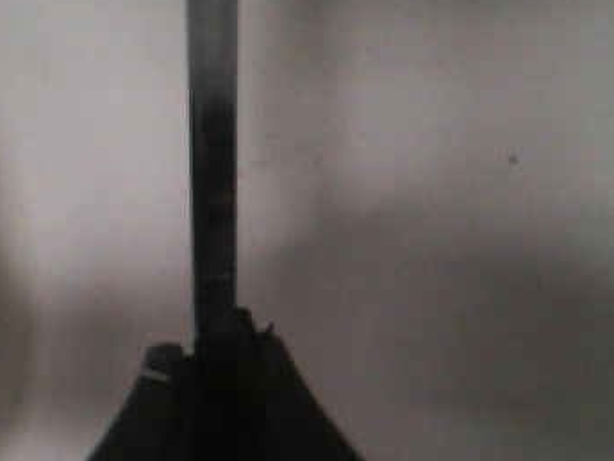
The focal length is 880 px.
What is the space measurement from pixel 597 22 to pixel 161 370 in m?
0.106

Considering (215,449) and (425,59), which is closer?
(215,449)

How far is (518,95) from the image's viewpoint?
0.163 metres

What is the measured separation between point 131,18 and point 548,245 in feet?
0.282

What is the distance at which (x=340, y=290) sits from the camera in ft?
0.532

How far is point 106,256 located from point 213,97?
0.063 meters

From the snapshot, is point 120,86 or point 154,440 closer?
point 154,440

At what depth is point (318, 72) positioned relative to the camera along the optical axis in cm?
16.1

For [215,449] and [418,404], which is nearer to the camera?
[215,449]

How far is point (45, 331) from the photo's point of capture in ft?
0.522

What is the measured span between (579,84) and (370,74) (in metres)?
0.037

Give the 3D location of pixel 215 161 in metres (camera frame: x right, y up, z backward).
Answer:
(-0.011, 0.008, -0.108)

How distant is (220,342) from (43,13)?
0.262 feet

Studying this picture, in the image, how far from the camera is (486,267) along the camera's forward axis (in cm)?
16.3

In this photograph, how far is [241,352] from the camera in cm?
11.0

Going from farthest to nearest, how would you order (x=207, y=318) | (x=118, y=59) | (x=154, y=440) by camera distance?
(x=118, y=59) > (x=207, y=318) > (x=154, y=440)

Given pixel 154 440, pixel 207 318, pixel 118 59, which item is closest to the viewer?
pixel 154 440

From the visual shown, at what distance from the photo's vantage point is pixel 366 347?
163 millimetres

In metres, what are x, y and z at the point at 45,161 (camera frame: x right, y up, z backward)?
(-0.048, 0.013, -0.158)

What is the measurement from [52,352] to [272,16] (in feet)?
0.242

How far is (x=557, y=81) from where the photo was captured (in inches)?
6.43

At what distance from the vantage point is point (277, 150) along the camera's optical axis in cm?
16.1

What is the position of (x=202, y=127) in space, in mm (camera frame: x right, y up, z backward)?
(-13, 13, -107)
